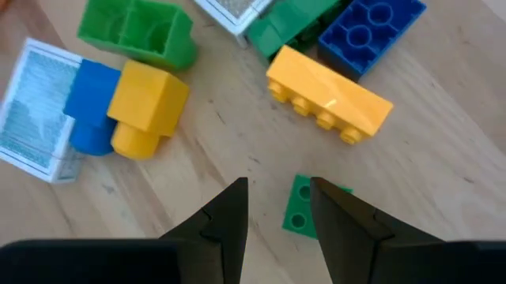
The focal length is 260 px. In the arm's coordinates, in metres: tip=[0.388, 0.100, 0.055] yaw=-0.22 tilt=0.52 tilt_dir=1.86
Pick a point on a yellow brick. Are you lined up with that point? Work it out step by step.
Yellow brick: pixel (328, 91)
Going straight down, the gripper lands at: (290, 181)
Offset right in the picture ≈ 0.022 m
Offset up in the picture ≈ 0.047 m
Picture right, in the arm's axes = (cos(yaw), sin(yaw)) = (cos(-0.22), sin(-0.22)) = (0.976, -0.218)
Picture up, in the arm's axes = (-sin(yaw), cos(yaw)) = (0.218, 0.976)
Move = offset right × picture right + offset up × picture up = 0.022 × (0.976, -0.218) + 0.047 × (0.218, 0.976) = (0.032, 0.041) m
Target = tip + move = (0.388, 0.100) + (0.032, 0.041) = (0.420, 0.141) m
Distance to move = √(0.032² + 0.041²) = 0.052 m
Lined up (within 0.02 m)? 0.052 ≥ 0.02, so no
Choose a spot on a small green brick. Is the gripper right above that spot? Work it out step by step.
Small green brick: pixel (303, 207)
Going straight down, the gripper lands at: (290, 181)
Offset right in the picture ≈ 0.007 m
Offset up in the picture ≈ -0.014 m
Picture right, in the arm's axes = (cos(yaw), sin(yaw)) = (cos(-0.22), sin(-0.22)) = (0.976, -0.218)
Picture up, in the arm's axes = (-sin(yaw), cos(yaw)) = (0.218, 0.976)
Move = offset right × picture right + offset up × picture up = 0.007 × (0.976, -0.218) + (-0.014) × (0.218, 0.976) = (0.004, -0.015) m
Target = tip + move = (0.388, 0.100) + (0.004, -0.015) = (0.392, 0.085) m
Distance to move = √(0.004² + (-0.015)²) = 0.016 m
Lined up (within 0.02 m)? 0.016 < 0.02, so yes
